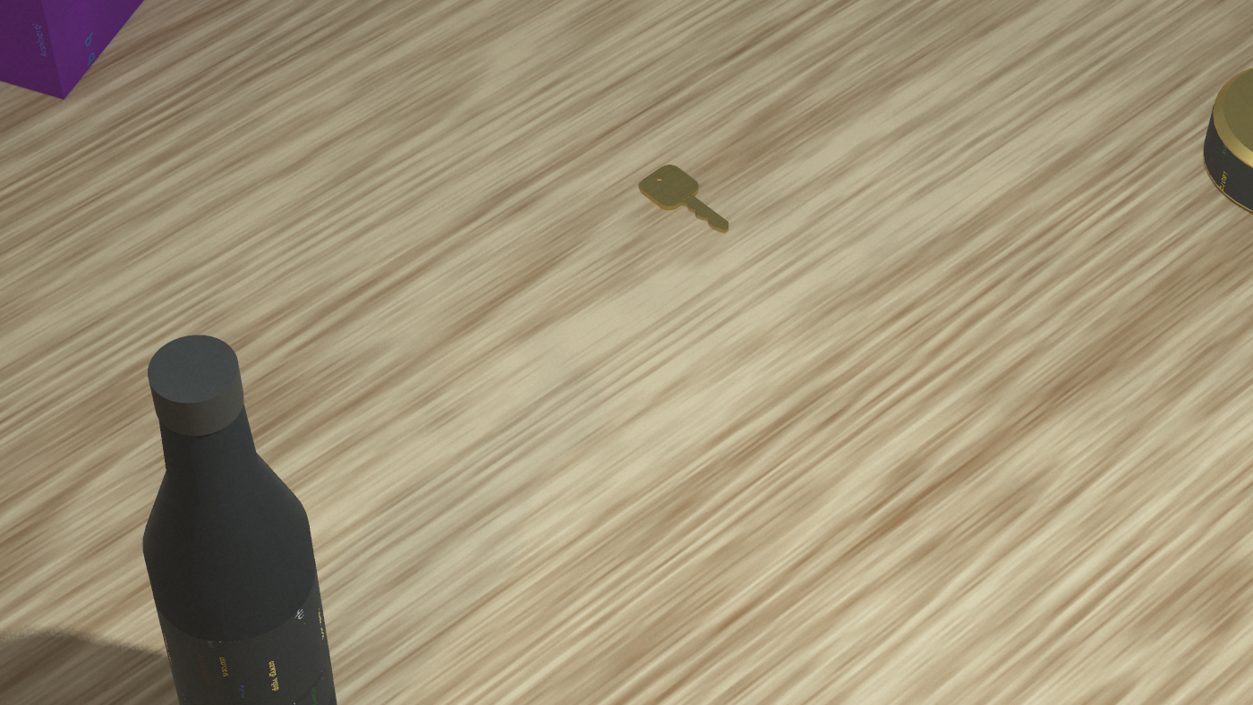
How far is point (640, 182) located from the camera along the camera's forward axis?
3.918ft

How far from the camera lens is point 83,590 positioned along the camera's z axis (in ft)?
3.402

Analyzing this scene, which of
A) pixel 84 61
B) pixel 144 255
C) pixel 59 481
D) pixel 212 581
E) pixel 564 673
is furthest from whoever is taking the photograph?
pixel 84 61

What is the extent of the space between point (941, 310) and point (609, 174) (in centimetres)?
17.9

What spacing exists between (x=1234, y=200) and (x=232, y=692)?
21.97 inches

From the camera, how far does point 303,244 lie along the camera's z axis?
1.170 meters

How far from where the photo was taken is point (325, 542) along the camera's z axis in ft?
3.457

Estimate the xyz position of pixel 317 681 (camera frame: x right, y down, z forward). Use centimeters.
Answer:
(-11.8, 12.5, 93.2)

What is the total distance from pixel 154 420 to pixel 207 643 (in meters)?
0.235

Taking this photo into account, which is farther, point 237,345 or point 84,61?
point 84,61

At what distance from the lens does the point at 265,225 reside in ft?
3.866

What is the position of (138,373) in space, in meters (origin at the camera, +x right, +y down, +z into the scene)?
(-0.223, 0.010, 1.116)

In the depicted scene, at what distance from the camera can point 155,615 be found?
1.028 metres

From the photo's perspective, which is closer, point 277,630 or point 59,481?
point 277,630

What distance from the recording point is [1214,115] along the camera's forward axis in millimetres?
1186

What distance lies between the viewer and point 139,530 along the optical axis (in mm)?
1058

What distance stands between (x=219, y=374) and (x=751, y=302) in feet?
1.271
